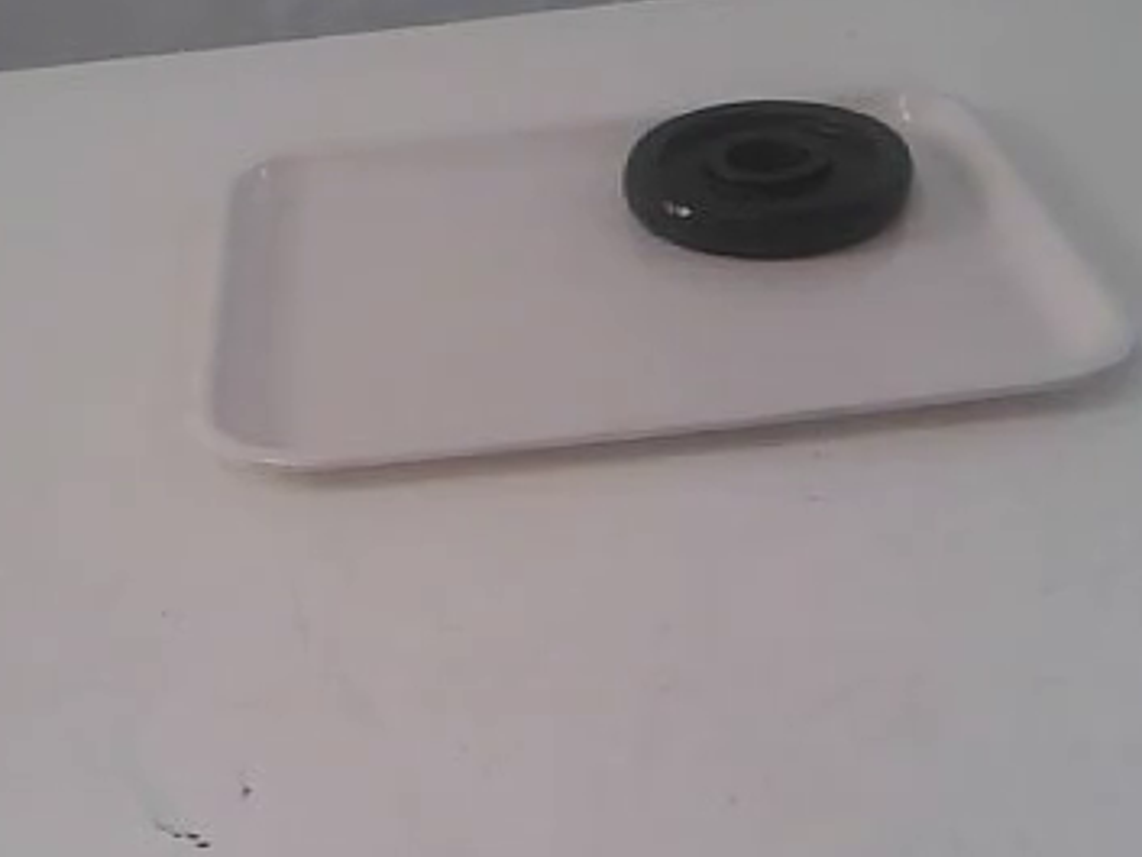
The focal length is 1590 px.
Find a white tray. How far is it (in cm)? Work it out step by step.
Position in the image: (431, 299)
Edges: (220, 321), (1060, 235)
Size in pixels = √((1060 − 220)² + (321 − 235)²) = 844 px
Real size ≈ 25.5 cm
Distance from the camera = focal length × real size / size in pixels = 1590 × 25.5 / 844 = 48.0 cm
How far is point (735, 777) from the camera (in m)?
0.336
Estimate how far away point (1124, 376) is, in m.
0.434
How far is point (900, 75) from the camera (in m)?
0.602
